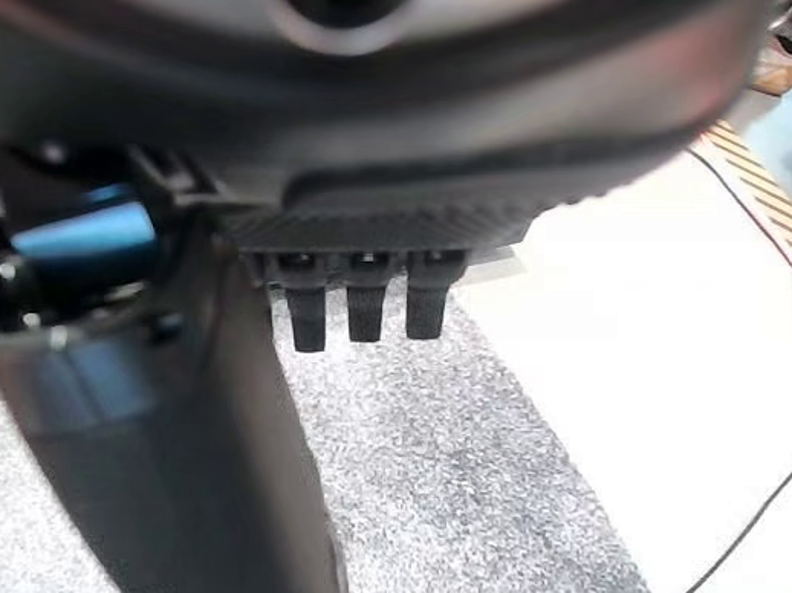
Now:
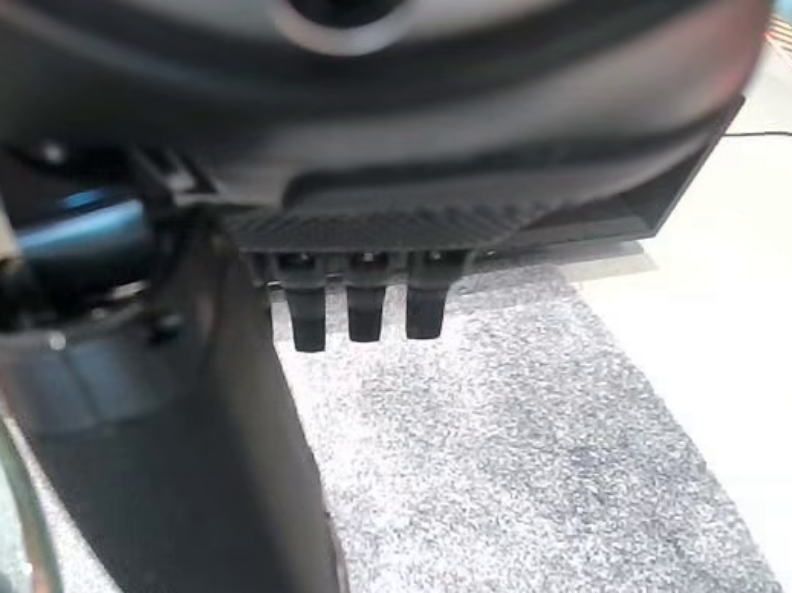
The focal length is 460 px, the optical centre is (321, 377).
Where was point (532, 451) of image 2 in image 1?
[416, 459]
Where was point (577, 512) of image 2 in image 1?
[456, 515]
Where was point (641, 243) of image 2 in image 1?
[513, 248]
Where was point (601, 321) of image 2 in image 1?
[477, 326]
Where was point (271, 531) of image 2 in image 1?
on the gripper
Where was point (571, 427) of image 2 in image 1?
[450, 431]
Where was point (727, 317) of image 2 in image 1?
[586, 315]
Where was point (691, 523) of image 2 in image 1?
[557, 514]
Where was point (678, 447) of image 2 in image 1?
[544, 442]
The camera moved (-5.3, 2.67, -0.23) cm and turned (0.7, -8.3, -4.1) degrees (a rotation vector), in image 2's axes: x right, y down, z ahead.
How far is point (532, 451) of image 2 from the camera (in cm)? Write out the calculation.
Match in image 1: (416, 459)
Lens distortion: small
Without the rotation = (416, 459) rotated by (-0.7, 8.3, 4.1) degrees = (482, 478)
Disparity in x = 482 − 532 = -50 px
Pixels from centre = 482 − 321 = 161 px
Depth = (focal length × move right − pixels from centre × move ahead) ÷ disparity = (460 × (-5.3) − 161 × (-0.23)) ÷ (-50) = (-2438 − (-37.03)) ÷ (-50) = -2400.97 ÷ (-50) = 48.0 cm
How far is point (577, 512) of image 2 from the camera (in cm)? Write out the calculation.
Match in image 1: (456, 515)
Lens distortion: small
Without the rotation = (456, 515) rotated by (-0.7, 8.3, 4.1) degrees = (521, 541)
Disparity in x = 521 − 577 = -56 px
Pixels from centre = 521 − 321 = 200 px
Depth = (focal length × move right − pixels from centre × move ahead) ÷ disparity = (460 × (-5.3) − 200 × (-0.23)) ÷ (-56) = (-2438 − (-46)) ÷ (-56) = -2392 ÷ (-56) = 42.7 cm
